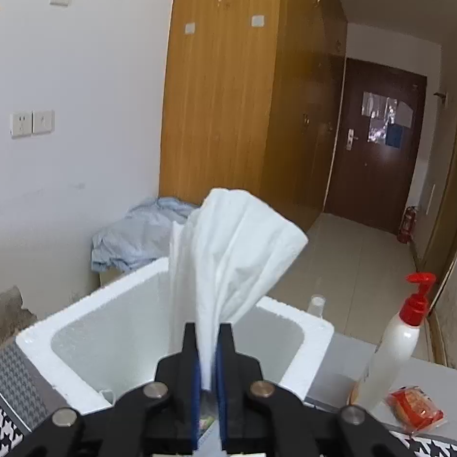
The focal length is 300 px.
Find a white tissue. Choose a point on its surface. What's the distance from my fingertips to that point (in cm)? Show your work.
Where the fingertips would meet: pixel (209, 336), depth: about 12.9 cm
White tissue: pixel (235, 247), depth: about 13.6 cm
Forward = object depth - fingertip depth = 13.6 - 12.9 = 0.7 cm
Right of the fingertips: about 1.2 cm
Down from the fingertips: about -4.0 cm
Total distance = sqrt(forward^2 + right^2 + down^2) = sqrt(0.7^2 + 1.2^2 + (-4.0)^2) = 4.2 cm
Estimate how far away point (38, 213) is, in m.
1.020
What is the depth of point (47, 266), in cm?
112.5
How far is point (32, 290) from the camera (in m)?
1.087
